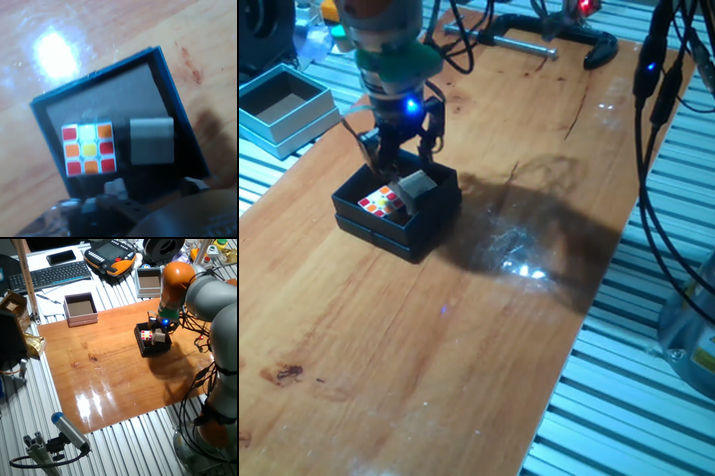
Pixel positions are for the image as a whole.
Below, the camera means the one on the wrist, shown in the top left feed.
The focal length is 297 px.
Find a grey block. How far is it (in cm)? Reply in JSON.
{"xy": [153, 141], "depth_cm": 33.2}
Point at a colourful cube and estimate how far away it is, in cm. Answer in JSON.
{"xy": [88, 149], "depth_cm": 32.2}
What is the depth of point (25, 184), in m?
0.385
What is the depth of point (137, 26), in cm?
37.9
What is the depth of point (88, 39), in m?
0.376
